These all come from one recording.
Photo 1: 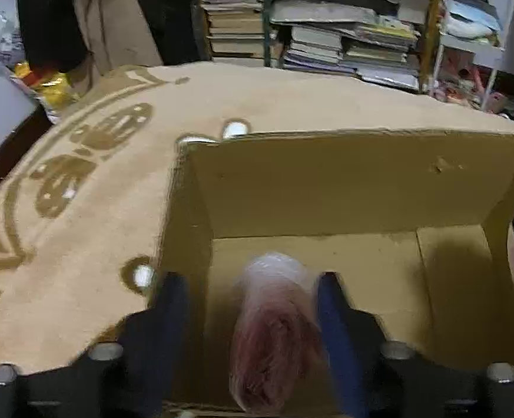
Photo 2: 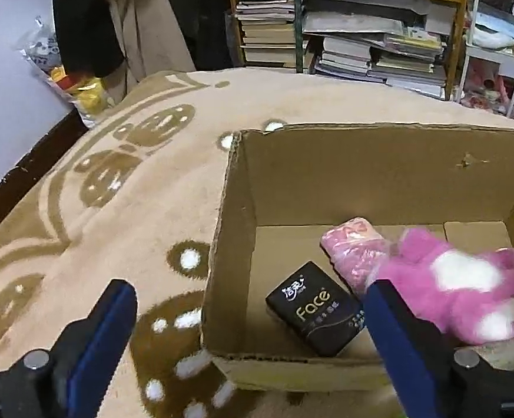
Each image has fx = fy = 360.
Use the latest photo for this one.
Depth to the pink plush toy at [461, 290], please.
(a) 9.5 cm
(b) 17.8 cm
(b) 17.8 cm
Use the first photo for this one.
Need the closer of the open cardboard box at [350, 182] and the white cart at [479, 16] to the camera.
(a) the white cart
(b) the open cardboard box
(b) the open cardboard box
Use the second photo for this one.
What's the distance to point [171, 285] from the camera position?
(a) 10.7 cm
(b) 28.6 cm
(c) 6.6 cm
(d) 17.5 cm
(b) 28.6 cm
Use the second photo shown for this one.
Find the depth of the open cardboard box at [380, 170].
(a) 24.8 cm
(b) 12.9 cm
(a) 24.8 cm
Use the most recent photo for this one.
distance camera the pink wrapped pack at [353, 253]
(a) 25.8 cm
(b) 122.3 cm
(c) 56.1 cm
(a) 25.8 cm
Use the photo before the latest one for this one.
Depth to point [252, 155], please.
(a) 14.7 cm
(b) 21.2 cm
(b) 21.2 cm
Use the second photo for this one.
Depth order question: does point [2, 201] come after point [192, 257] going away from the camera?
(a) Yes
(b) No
(a) Yes
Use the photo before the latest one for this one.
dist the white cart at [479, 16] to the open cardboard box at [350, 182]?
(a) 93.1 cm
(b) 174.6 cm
(a) 93.1 cm
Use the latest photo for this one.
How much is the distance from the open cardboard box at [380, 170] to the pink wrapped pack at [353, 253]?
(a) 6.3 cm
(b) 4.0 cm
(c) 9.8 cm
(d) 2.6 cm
(a) 6.3 cm
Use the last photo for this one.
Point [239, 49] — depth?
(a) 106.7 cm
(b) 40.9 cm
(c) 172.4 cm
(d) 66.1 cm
(a) 106.7 cm
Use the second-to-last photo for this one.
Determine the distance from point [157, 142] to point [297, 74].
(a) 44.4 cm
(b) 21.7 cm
(b) 21.7 cm
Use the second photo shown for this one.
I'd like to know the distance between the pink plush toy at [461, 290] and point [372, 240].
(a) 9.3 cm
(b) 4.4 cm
(a) 9.3 cm
